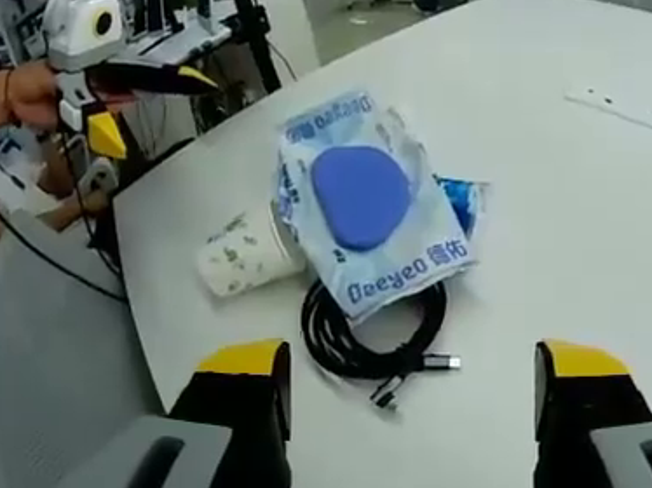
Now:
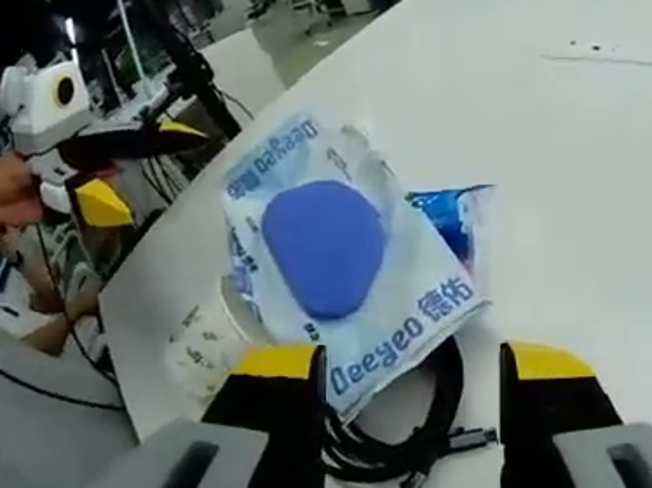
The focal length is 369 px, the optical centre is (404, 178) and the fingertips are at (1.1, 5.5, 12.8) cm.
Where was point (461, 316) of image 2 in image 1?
[456, 266]
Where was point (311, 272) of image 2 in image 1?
[345, 212]
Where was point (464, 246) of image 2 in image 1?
[467, 221]
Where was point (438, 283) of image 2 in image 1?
[443, 240]
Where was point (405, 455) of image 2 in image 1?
[388, 362]
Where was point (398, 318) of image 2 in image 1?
[409, 257]
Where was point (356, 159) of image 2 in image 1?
[398, 137]
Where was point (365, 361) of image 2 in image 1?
[378, 282]
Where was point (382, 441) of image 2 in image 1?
[371, 349]
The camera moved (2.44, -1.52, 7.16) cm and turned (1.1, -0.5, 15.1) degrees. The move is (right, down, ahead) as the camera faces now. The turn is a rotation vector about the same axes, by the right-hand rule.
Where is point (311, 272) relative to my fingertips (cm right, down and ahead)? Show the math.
In image 1: (345, 212)
Lens distortion: too large to triangulate
Depth by eye ≈ 21.7 cm
Right of the camera ≈ -5.7 cm
Down from the camera ≈ 5.8 cm
Offset = (right, down, depth) − fingertips = (-5.7, 5.8, 21.7) − (1.1, 5.5, 12.8) = (-6.8, 0.3, 8.9) cm
Would closing now pinch that exact spot? no
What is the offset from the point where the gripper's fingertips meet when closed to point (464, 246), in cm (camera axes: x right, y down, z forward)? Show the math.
In image 1: (467, 221)
Lens distortion: small
Without the rotation = (467, 221) rotated by (-1.1, 0.5, -15.1) degrees = (480, 210)
Disparity in y = 210 − 246 = -36 px
Pixels from centre = 210 − 178 = 32 px
Depth = (focal length × move down − pixels from centre × move ahead) / disparity = (369 × (-1.52) − 32 × 7.16) / (-36) = (-560.88 − 229.12) / (-36) = -790 / (-36) = 21.9 cm
Right of the camera = (x − centre x) × depth / focal length = (464 − 404) × 21.9 / 369 = 3.6 cm
Down from the camera = (y − centre y) × depth / focal length = (246 − 178) × 21.9 / 369 = 4.0 cm
Offset = (right, down, depth) − fingertips = (3.6, 4.0, 21.9) − (1.1, 5.5, 12.8) = (2.5, -1.5, 9.1) cm
Would closing now pinch that exact spot? no
